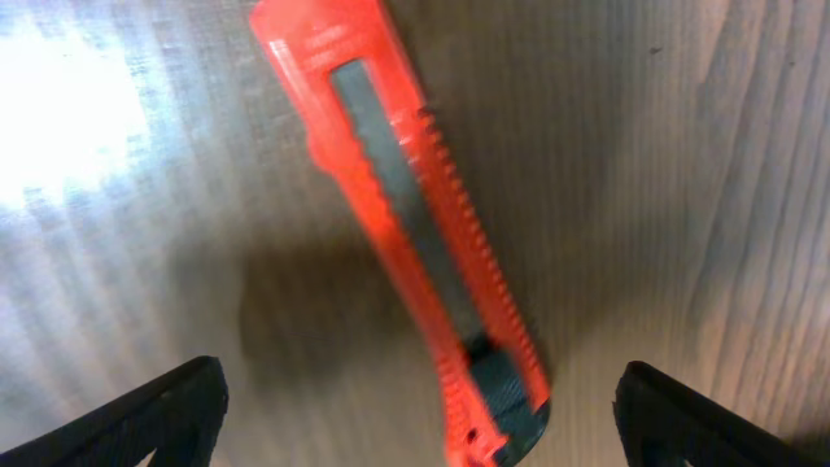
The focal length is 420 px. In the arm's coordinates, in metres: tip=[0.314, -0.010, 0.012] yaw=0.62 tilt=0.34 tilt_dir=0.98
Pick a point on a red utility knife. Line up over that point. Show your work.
Red utility knife: at (327, 38)
Going straight down, the gripper lands at: (387, 327)
Gap right in the picture ≈ -0.014 m
Gap up in the picture ≈ 0.072 m
Picture right, in the arm's axes = (cos(yaw), sin(yaw)) = (cos(0.62), sin(0.62)) = (0.814, 0.581)
Picture up, in the arm's axes = (-sin(yaw), cos(yaw)) = (-0.581, 0.814)
Move = gap right × picture right + gap up × picture up = -0.014 × (0.814, 0.581) + 0.072 × (-0.581, 0.814) = (-0.053, 0.050) m
Target = tip + move = (0.314, -0.010) + (-0.053, 0.050) = (0.261, 0.040) m
Distance to move = √((-0.053)² + 0.050²) = 0.073 m
Already lined up (within 0.02 m)? 0.073 ≥ 0.02, so no
